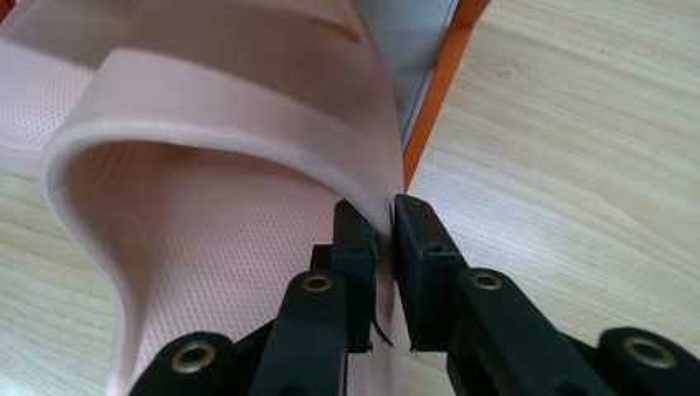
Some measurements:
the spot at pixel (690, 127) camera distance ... 0.223m
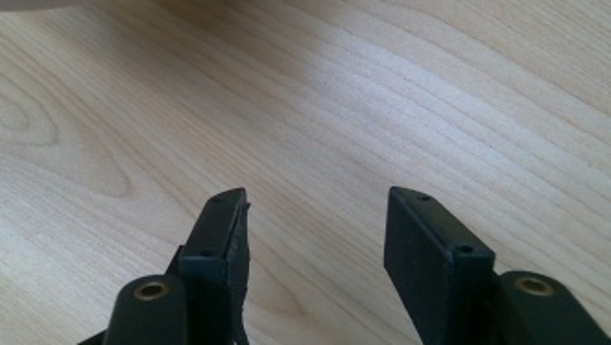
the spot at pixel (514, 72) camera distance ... 0.169m
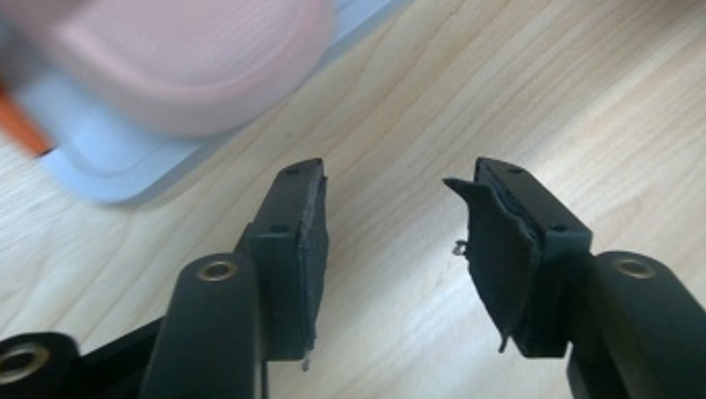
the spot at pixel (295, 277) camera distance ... 0.082m
